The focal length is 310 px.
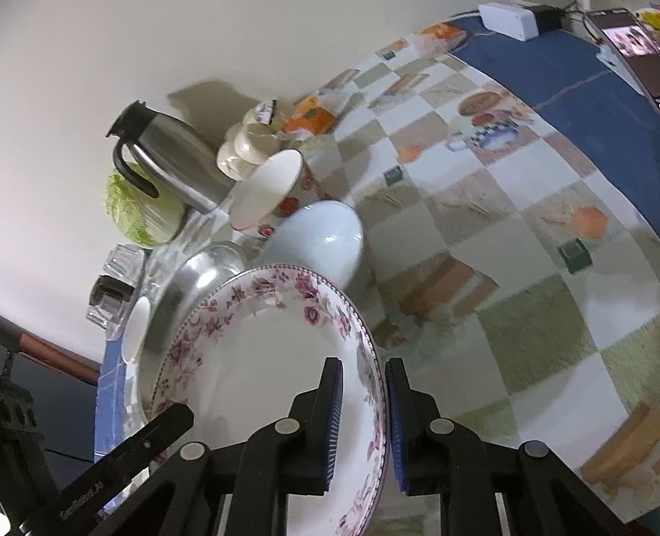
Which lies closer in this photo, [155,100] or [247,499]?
[247,499]

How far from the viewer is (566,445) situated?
0.388 ft

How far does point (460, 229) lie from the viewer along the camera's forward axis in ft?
0.76

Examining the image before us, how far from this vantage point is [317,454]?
6.9 cm

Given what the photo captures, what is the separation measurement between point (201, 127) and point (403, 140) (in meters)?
0.47

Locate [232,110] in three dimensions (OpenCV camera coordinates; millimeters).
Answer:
(-207, -328, 567)

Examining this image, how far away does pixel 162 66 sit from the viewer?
0.46 meters

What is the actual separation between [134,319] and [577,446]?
586mm

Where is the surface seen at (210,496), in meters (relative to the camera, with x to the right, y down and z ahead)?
(-0.033, 0.058, 0.061)

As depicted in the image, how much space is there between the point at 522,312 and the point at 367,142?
277 mm

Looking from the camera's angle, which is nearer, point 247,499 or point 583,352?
point 247,499

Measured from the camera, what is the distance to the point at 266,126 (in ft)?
1.62

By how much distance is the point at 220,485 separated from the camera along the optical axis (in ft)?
0.21

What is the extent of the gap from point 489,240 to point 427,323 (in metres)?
0.08

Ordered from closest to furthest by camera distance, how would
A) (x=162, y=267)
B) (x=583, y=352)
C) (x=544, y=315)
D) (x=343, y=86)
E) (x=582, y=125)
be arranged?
(x=583, y=352) < (x=544, y=315) < (x=582, y=125) < (x=343, y=86) < (x=162, y=267)

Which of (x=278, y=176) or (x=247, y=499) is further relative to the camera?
(x=278, y=176)

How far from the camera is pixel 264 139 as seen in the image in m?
0.48

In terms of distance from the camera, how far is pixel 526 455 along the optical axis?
5.7 cm

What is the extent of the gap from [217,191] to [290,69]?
27.8 centimetres

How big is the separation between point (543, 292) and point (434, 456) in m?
0.15

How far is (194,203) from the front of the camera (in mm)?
570

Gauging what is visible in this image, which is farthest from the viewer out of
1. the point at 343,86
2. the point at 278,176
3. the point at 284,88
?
the point at 284,88

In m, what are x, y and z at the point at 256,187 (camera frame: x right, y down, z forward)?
(-0.094, -0.101, 0.376)
